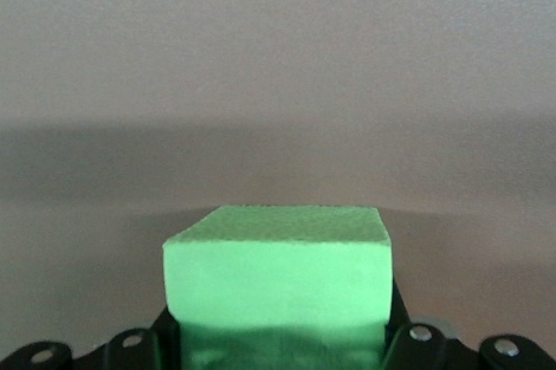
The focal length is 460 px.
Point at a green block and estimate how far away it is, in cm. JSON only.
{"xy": [279, 290], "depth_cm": 11.7}
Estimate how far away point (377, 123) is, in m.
0.176
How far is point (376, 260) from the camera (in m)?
0.116
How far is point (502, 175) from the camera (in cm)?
17.6
